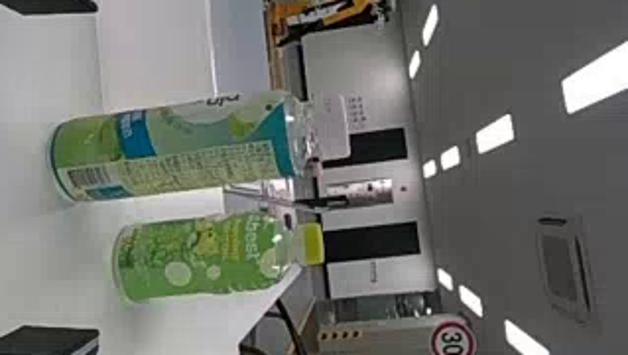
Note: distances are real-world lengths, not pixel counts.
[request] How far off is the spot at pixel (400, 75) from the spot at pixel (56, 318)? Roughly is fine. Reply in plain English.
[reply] ~273 in
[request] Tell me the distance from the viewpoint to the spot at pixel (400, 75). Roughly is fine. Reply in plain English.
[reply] Depth: 267 in.
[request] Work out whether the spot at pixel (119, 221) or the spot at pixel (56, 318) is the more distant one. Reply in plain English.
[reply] The farther one is the spot at pixel (119, 221).
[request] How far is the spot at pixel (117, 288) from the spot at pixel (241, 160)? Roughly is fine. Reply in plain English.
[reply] Straight line: 6 in.
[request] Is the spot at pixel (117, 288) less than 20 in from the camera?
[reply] Yes
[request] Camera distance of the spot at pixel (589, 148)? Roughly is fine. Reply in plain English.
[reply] I'd estimate 98 in.
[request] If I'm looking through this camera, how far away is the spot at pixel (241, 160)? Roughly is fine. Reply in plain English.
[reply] The depth is 10 in.
